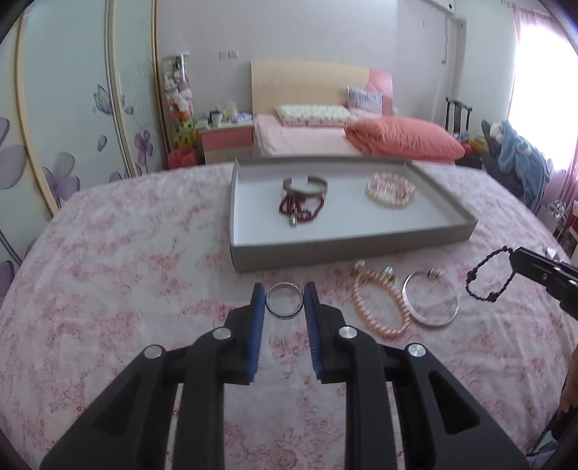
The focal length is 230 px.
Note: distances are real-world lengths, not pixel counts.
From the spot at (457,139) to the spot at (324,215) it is 98.4 in.
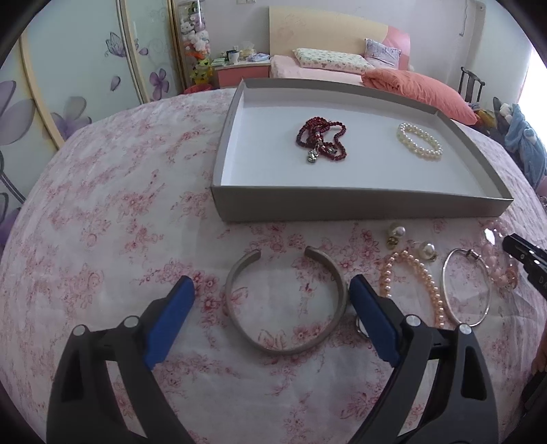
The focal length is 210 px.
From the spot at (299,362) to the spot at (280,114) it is 9.6 in.
